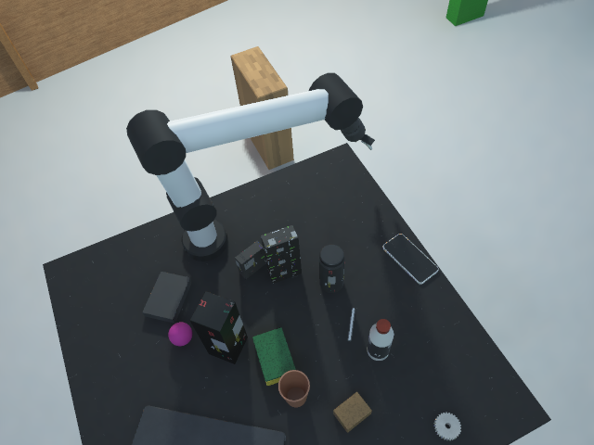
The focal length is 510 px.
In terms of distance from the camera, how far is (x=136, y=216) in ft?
8.358

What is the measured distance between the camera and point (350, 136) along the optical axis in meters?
1.331

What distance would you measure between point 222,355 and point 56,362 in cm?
129.2

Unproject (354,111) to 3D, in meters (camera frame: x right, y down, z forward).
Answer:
(0.134, -0.260, 1.203)

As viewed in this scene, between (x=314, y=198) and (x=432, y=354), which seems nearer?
(x=432, y=354)

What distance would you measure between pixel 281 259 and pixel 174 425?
44.7 centimetres

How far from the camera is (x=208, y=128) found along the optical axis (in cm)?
107.3

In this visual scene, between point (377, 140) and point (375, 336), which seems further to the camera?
point (377, 140)

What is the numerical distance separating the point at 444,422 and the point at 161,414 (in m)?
0.624

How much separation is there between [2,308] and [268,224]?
155.9 cm

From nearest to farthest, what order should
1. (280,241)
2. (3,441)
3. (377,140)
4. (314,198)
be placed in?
(280,241) → (314,198) → (3,441) → (377,140)

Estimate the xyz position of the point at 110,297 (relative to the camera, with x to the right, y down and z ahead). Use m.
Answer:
(-0.486, 0.195, 1.339)

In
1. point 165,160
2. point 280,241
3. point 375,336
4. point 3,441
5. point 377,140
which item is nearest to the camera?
point 165,160

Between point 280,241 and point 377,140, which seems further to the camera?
point 377,140

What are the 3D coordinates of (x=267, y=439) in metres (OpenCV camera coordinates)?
(-0.063, 0.472, 1.111)

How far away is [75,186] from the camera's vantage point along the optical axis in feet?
8.781

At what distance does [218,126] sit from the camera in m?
1.081

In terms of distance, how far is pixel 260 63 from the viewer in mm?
2386

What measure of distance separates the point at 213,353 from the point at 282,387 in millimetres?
198

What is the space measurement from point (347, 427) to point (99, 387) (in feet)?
1.922

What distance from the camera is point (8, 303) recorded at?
7.588 feet

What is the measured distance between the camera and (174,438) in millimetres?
1124

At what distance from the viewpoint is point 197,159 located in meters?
2.736
